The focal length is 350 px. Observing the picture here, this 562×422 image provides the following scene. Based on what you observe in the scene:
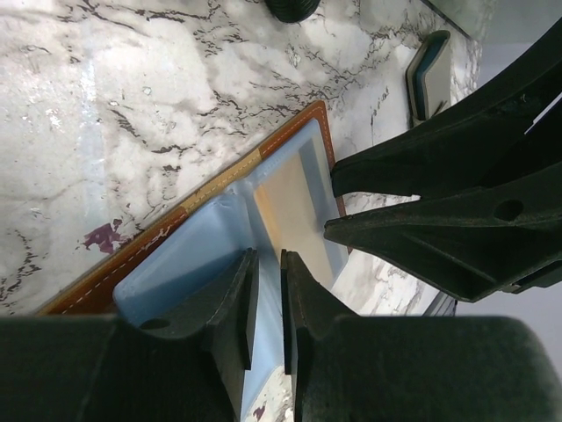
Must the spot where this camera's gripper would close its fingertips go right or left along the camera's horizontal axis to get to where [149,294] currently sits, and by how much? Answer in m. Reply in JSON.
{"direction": "left", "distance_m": 0.036}

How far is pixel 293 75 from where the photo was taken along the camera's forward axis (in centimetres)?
16.3

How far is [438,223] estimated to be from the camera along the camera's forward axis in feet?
0.462

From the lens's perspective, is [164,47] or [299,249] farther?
[299,249]

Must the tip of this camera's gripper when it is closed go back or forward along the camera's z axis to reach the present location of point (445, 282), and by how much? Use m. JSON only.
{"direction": "forward", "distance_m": 0.021}

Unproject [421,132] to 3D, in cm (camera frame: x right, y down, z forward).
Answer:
(6.7, -4.0, 16.7)

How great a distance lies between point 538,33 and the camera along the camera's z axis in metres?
0.348

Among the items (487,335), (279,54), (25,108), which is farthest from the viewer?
(279,54)

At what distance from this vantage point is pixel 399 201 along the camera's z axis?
31.4 centimetres

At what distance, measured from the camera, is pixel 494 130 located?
0.155 metres

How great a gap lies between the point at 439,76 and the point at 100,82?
28.3 cm

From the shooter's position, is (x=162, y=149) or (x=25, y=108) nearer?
(x=25, y=108)

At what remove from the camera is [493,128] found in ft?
0.506

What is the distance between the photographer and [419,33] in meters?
0.290

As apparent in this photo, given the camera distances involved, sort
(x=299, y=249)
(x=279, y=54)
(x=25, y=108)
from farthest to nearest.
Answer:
(x=299, y=249), (x=279, y=54), (x=25, y=108)

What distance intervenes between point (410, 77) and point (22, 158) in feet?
0.897

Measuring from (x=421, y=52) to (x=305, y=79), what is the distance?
17.8 cm

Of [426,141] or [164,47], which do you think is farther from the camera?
[426,141]

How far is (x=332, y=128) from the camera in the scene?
19.9 cm

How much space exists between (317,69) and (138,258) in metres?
0.129

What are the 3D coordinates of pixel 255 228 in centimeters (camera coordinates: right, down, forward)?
(-1.2, 0.6, 14.9)

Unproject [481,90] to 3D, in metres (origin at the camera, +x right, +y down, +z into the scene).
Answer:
(0.090, -0.057, 0.156)

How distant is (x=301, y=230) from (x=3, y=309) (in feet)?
0.399

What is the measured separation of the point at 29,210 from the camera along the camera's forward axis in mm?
86

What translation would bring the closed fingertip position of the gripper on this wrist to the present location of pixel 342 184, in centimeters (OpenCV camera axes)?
(4.0, -3.7, 4.8)

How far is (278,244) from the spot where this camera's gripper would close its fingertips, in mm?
13
